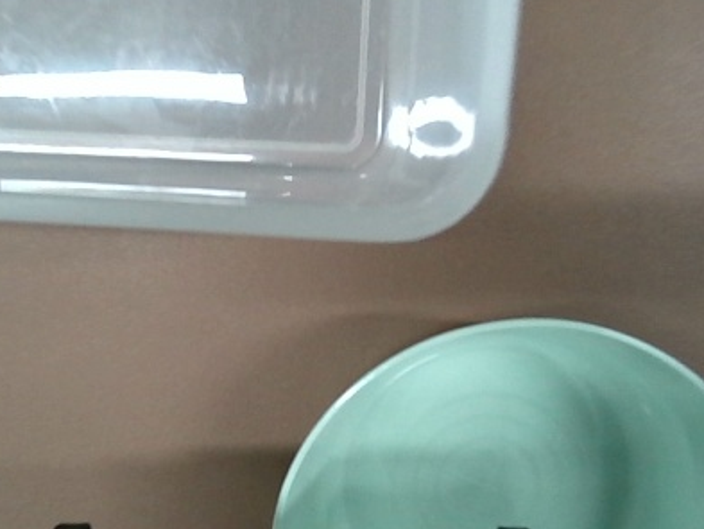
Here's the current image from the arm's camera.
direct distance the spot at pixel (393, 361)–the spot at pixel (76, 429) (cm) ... 9.7
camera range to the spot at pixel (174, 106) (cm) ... 19.0
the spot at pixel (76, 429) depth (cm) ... 20.0
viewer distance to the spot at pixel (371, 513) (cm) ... 20.5
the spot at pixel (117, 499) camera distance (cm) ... 20.3
